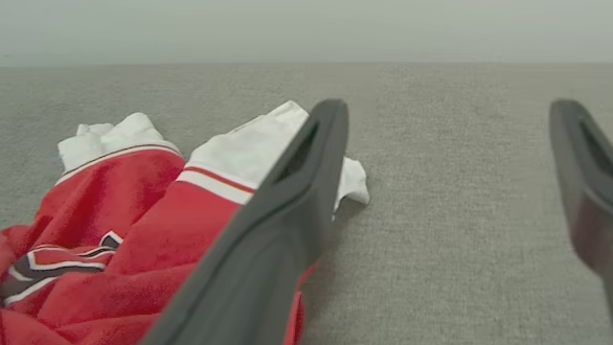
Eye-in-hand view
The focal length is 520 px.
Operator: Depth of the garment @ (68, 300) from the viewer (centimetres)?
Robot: The garment @ (68, 300) sits about 22.8cm away.
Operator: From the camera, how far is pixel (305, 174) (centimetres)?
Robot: I'd say 9.3cm.
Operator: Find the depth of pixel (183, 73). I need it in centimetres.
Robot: It's about 52.5cm away.
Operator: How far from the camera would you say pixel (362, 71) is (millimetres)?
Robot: Looks like 473mm.
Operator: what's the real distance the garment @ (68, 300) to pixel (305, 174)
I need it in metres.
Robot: Roughly 0.167m.
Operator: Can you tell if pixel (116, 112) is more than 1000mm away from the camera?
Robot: No.
